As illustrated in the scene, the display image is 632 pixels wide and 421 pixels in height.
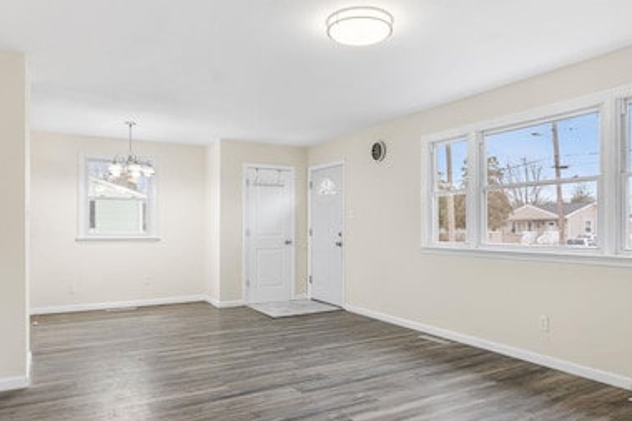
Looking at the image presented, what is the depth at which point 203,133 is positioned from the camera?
648cm

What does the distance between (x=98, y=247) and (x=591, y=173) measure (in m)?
6.18

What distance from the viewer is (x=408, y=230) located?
5.30 m

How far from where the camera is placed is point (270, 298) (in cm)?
707

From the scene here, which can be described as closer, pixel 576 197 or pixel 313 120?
pixel 576 197

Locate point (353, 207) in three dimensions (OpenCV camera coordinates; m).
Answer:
(0.54, -0.03, 6.33)

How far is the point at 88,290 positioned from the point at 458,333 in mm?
5087

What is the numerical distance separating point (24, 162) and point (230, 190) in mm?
3480

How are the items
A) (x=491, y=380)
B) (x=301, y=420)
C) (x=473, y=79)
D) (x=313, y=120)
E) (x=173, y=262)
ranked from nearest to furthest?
(x=301, y=420) → (x=491, y=380) → (x=473, y=79) → (x=313, y=120) → (x=173, y=262)

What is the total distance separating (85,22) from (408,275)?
13.0ft

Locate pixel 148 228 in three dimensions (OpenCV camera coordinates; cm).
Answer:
(-253, 30, 693)

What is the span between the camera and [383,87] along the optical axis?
434 cm

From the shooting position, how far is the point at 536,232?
4022mm

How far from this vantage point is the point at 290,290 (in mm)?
7262

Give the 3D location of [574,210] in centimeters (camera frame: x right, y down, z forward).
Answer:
(218, 1, 373)

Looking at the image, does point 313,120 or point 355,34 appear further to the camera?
point 313,120

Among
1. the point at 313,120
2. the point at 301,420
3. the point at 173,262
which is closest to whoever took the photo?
the point at 301,420

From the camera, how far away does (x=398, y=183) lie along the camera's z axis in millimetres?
5486

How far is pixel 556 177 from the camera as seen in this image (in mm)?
3884

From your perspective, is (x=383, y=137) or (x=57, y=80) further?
(x=383, y=137)

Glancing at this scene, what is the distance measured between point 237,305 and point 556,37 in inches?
209

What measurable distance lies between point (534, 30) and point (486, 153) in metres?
1.57

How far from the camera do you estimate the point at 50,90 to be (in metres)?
4.50
